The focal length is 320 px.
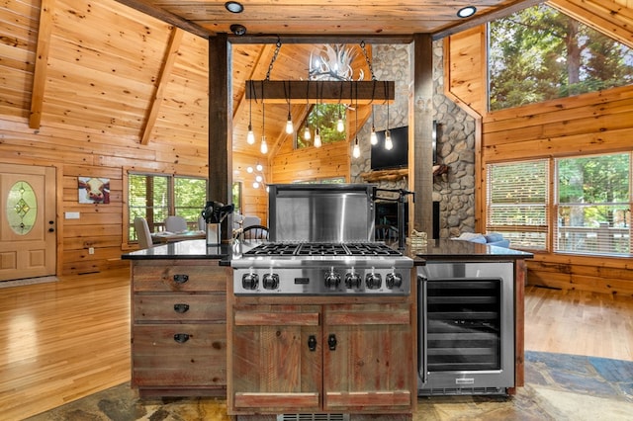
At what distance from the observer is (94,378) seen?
233cm

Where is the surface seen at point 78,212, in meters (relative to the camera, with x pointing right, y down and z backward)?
(-4.65, 0.05, -6.22)

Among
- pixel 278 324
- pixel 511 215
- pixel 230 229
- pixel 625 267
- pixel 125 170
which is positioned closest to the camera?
pixel 278 324

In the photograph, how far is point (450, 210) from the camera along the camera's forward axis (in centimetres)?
609

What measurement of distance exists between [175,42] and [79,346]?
16.7ft

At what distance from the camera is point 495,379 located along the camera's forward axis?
2.00m

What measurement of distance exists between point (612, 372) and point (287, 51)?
7.99m

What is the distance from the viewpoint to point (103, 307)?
4.06m

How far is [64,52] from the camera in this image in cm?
510

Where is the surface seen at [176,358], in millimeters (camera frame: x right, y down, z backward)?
(-870, 919, -1977)

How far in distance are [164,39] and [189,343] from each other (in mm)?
5750

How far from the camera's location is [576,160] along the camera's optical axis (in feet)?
16.3

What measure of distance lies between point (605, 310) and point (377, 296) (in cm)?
401

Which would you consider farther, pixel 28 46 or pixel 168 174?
pixel 168 174

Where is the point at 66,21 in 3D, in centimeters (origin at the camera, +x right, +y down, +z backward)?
(-377, -286, -480)

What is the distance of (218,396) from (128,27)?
5.91 metres

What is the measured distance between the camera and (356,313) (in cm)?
173

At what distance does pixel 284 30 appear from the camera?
2705mm

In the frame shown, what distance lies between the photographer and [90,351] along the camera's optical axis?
2801mm

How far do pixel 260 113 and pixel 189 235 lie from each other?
4.13 metres

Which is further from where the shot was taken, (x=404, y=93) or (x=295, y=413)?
(x=404, y=93)

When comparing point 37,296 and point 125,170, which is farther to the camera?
point 125,170

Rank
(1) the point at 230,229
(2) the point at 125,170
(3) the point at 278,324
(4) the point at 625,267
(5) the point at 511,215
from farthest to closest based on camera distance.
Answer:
(2) the point at 125,170
(5) the point at 511,215
(4) the point at 625,267
(1) the point at 230,229
(3) the point at 278,324
